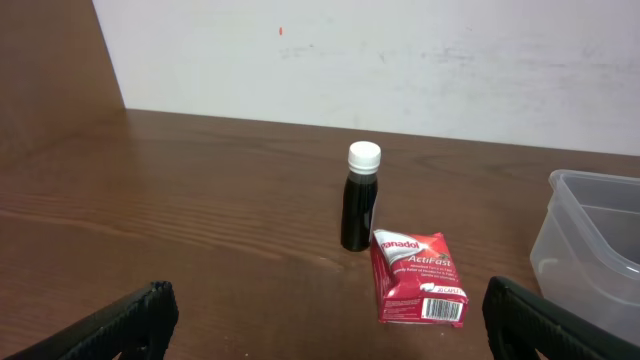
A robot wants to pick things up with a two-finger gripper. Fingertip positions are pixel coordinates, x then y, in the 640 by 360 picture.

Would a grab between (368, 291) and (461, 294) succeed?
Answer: Yes

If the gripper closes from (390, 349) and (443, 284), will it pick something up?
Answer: No

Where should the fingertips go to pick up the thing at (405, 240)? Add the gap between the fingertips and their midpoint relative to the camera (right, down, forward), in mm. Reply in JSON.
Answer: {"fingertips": [[366, 288], [461, 292]], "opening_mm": 85, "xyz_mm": [82, 98, 291]}

